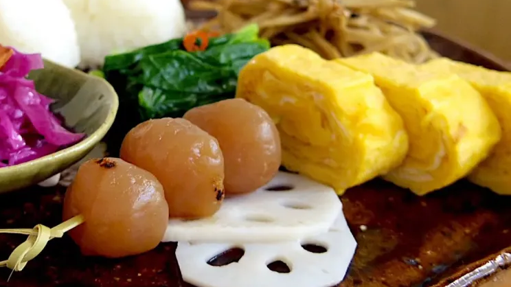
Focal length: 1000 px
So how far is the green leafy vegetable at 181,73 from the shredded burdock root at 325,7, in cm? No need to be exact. 7 cm
